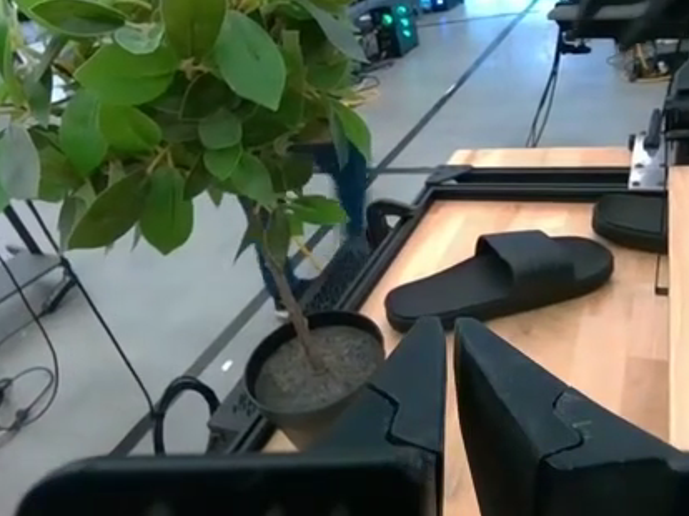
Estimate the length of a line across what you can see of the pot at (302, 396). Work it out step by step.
Actual span ≈ 12.1 cm
Edges: (265, 417), (361, 315)
Apparent span = √((361 − 265)² + (417 − 315)²) = 140 px
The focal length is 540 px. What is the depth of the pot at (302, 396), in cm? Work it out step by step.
Distance = focal length × actual span ÷ apparent span = 540 × 12.1 ÷ 140 = 46.7 cm
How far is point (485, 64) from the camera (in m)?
4.235
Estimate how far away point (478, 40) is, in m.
4.854
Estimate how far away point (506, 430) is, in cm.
7.1
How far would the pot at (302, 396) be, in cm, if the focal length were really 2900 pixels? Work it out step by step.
Distance = focal length × actual span ÷ apparent span = 2900 × 12.1 ÷ 140 = 250.6 cm
